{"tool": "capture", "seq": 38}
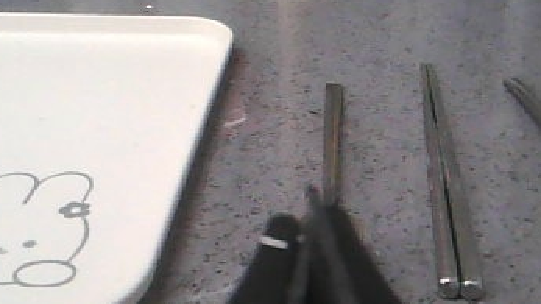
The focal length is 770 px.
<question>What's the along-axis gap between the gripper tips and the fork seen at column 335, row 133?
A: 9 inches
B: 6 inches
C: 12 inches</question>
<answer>A</answer>
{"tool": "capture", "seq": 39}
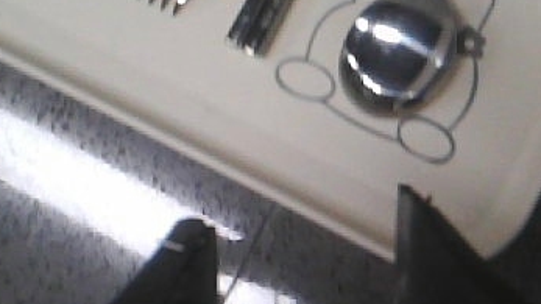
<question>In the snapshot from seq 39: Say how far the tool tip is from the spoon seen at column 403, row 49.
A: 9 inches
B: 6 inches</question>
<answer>B</answer>
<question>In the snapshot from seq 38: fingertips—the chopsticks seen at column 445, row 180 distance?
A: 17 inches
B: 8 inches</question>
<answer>B</answer>
